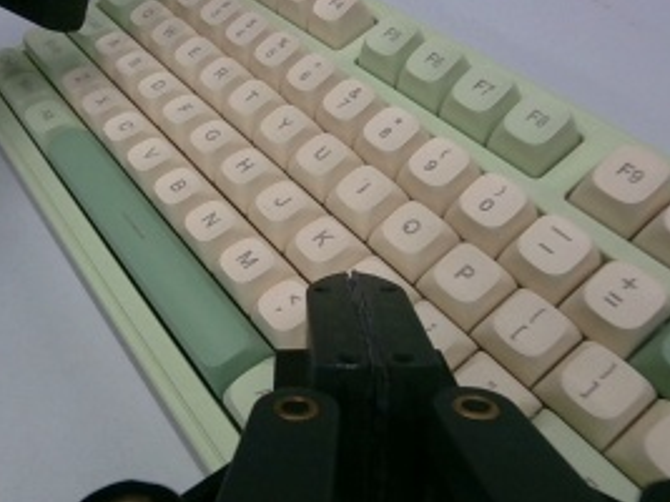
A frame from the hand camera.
Q: Toward the keyboard near (257, 139), how far does the green spacebar near (209, 327) need to go in each camera direction: left/right, up/down, forward/back? In cm, please.
A: Right: 0.9 cm / up: 5.8 cm / forward: 3.7 cm.
Q: In terms of width, is the green spacebar smaller than 2.9 cm? Return a boolean.
A: True
